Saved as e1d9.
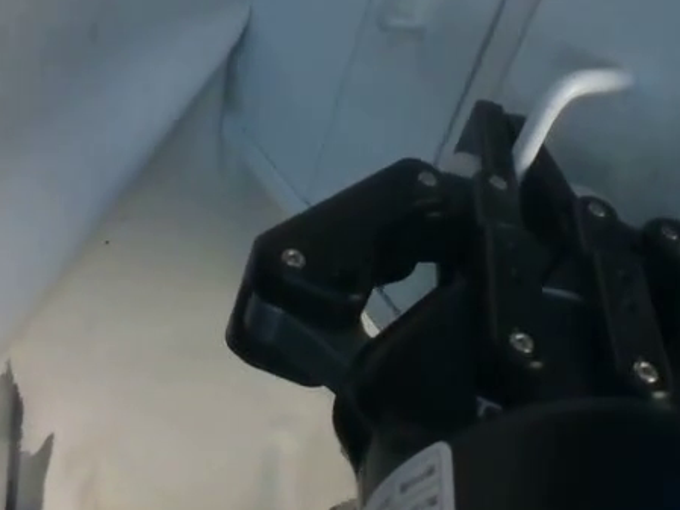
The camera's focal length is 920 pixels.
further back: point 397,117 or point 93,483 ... Point 93,483
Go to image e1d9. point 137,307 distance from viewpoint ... 633 millimeters
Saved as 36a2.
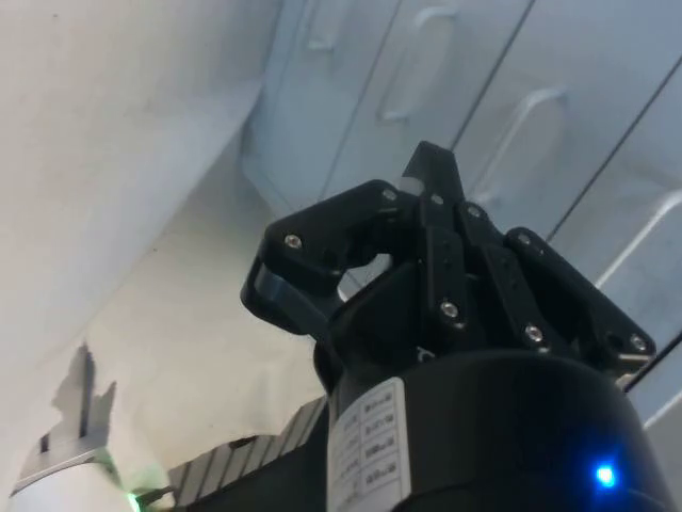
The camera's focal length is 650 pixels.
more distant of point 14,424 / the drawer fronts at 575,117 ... Point 14,424
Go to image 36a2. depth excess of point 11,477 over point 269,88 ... 142 millimeters
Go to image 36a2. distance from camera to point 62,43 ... 376 millimeters
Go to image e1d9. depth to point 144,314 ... 642 millimeters
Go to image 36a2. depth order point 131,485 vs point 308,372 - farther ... Point 308,372
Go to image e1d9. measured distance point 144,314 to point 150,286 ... 25 millimeters
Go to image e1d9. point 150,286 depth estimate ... 627 millimeters
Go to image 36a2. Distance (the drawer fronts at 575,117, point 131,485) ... 630 millimeters
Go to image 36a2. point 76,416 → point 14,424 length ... 79 millimeters
